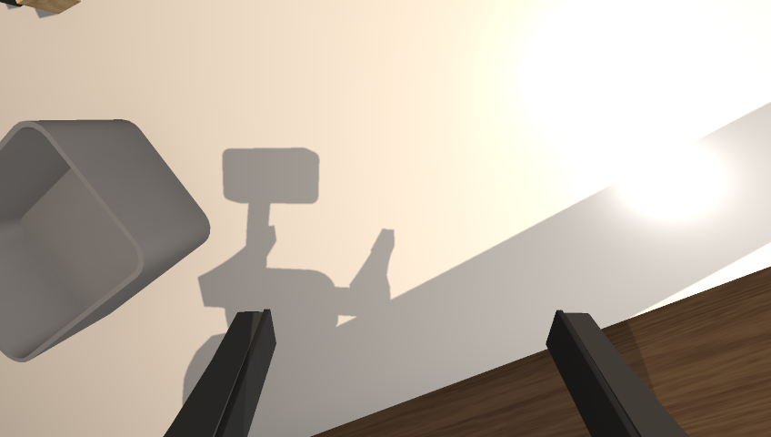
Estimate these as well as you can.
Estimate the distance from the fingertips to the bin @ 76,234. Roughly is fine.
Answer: around 42 cm
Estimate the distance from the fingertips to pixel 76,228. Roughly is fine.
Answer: around 42 cm
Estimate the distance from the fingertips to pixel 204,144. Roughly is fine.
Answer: around 30 cm
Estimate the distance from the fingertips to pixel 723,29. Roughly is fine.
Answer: around 30 cm
